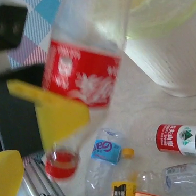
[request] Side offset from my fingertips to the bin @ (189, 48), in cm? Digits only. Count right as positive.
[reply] +12.8
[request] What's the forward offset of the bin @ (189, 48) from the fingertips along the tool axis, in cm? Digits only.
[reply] 33.1
